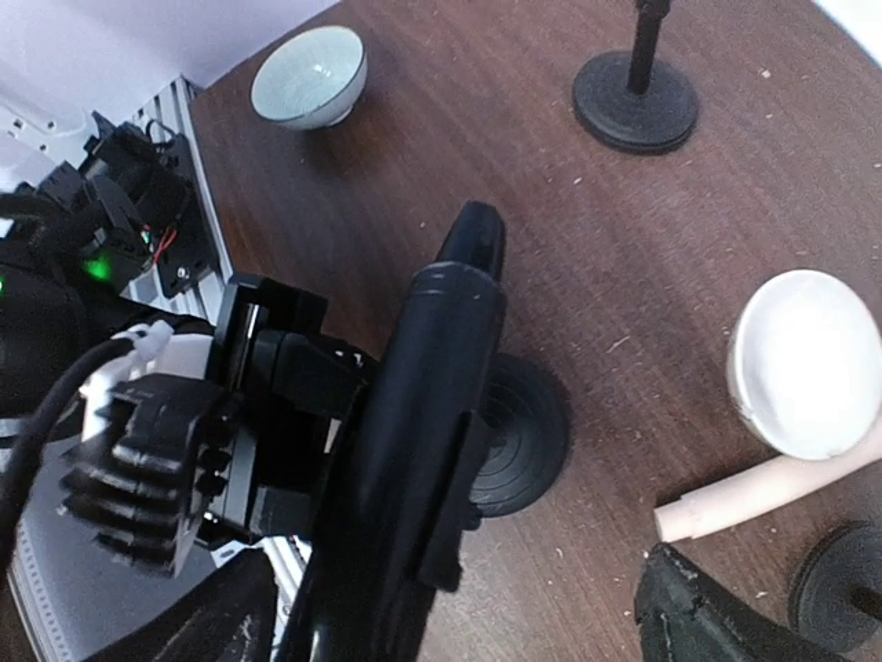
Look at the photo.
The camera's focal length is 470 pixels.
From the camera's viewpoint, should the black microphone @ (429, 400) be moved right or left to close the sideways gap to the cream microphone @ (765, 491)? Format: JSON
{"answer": "right"}
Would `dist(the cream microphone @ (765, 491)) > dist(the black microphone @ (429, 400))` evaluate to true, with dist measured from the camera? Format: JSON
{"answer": "yes"}
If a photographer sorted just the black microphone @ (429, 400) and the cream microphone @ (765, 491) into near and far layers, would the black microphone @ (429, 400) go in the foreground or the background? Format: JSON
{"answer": "the foreground"}
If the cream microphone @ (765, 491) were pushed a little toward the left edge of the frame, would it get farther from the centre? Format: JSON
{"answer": "no"}
